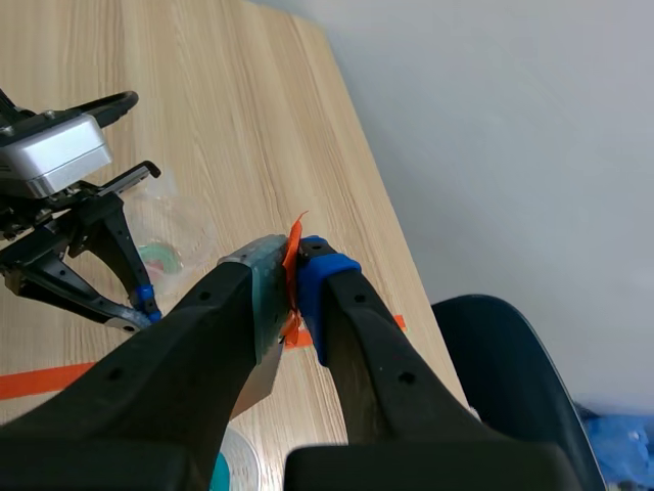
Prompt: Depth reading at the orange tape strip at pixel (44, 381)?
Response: The depth at the orange tape strip at pixel (44, 381) is 35.0 cm.

